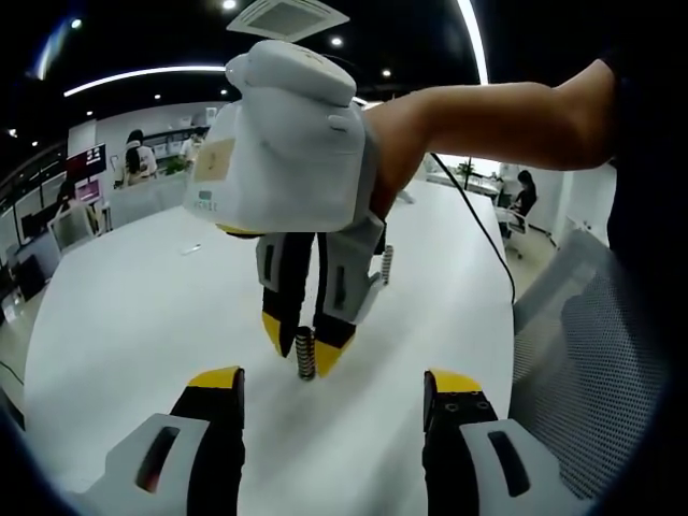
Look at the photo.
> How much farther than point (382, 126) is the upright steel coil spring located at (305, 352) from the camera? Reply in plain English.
2.2 inches more distance.
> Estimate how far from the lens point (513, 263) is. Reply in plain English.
The camera is 100.1 inches from point (513, 263).
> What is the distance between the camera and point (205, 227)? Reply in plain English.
21.4 inches from the camera.
